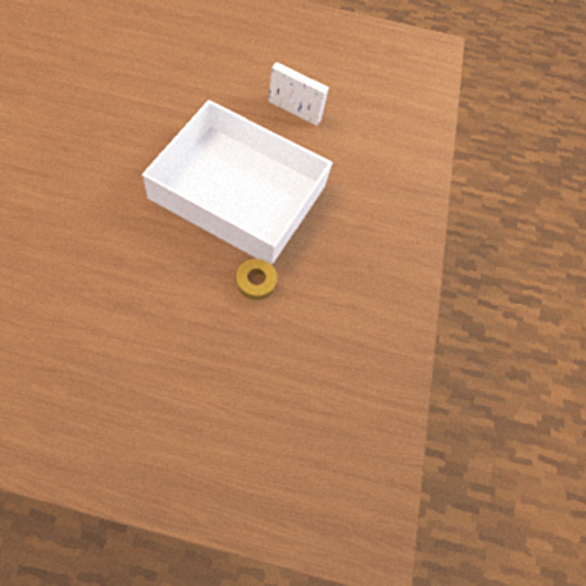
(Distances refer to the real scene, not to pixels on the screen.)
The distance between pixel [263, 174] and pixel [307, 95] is 0.181m.
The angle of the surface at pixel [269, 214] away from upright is 90°.
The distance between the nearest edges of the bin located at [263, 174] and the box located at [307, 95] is 0.126m.
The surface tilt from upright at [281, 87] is 0°.
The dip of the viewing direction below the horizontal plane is 63°.
